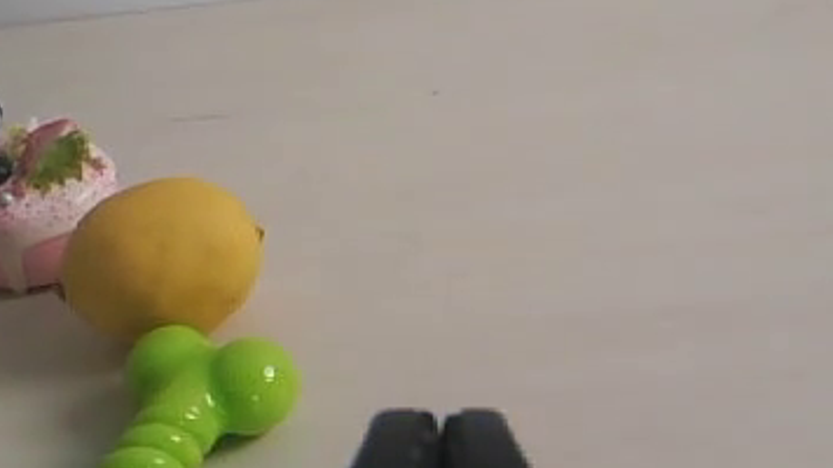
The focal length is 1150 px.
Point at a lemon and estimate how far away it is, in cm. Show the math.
Pixel: (164, 253)
Edges: (64, 259), (260, 259)
Size in pixels = 260 - 64 = 196 px
Actual size ≈ 6.6 cm
Depth = focal length × actual size / size in pixels = 1150 × 6.6 / 196 = 38.7 cm
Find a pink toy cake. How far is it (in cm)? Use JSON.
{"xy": [19, 197], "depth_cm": 43.7}
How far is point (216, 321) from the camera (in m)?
0.406
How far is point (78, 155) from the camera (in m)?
0.445
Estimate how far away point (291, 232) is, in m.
0.474
